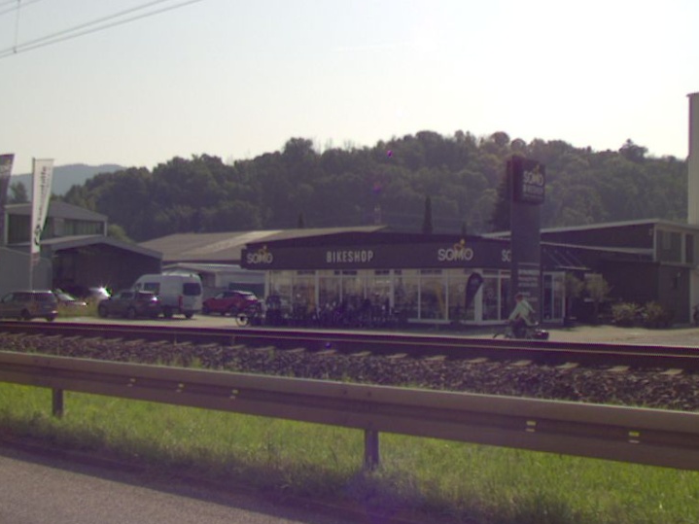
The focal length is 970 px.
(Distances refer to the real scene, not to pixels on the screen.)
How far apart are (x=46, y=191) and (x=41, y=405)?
47628 millimetres

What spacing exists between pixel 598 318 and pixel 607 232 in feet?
41.0

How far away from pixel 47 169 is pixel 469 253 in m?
27.0

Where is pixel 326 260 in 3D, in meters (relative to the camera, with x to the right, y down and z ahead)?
(-1.11, -0.08, 46.21)

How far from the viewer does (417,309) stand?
142ft

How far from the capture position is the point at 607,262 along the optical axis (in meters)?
50.5

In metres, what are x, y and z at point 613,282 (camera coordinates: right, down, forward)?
(13.74, 1.01, 50.42)

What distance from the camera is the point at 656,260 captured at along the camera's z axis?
5625cm

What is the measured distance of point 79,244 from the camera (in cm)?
7754

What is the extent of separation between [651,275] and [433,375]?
4041cm

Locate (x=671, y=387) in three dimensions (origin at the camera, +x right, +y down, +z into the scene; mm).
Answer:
(3215, 1212, 9709)

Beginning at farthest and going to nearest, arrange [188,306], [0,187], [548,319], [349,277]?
[188,306] → [0,187] → [349,277] → [548,319]

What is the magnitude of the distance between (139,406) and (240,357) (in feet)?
12.6

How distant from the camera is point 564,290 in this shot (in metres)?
45.0

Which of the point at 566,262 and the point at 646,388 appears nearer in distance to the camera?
the point at 646,388

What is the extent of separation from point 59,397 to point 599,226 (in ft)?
164

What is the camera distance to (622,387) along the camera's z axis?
32.7 ft

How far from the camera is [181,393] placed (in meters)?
7.89

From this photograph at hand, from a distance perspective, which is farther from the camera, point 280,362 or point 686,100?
point 686,100

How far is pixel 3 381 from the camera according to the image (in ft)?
32.1

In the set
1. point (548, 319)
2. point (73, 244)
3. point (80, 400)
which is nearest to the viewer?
point (80, 400)

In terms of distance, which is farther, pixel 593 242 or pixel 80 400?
pixel 593 242

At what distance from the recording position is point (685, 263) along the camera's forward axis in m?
59.7
